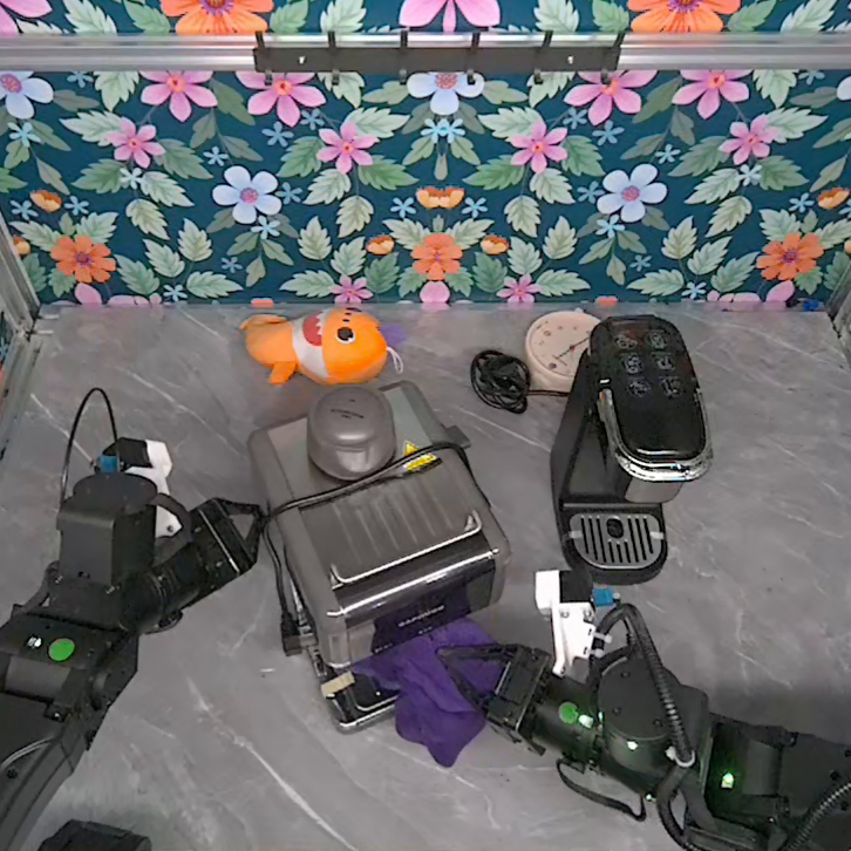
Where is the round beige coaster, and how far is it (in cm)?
(556, 342), 115.4 cm
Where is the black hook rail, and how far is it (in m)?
(331, 60), 0.935 m
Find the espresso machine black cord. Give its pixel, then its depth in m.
(464, 464), 0.760 m
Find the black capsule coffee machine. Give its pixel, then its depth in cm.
(631, 421), 82.0 cm
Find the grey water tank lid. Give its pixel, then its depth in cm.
(351, 427), 70.5 cm
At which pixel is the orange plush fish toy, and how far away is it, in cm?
(338, 346), 106.8 cm
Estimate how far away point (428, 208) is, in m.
1.133
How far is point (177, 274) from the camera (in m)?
1.222
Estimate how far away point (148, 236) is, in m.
1.167
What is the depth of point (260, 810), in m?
0.819
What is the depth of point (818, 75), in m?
0.996
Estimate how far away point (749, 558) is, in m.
0.982
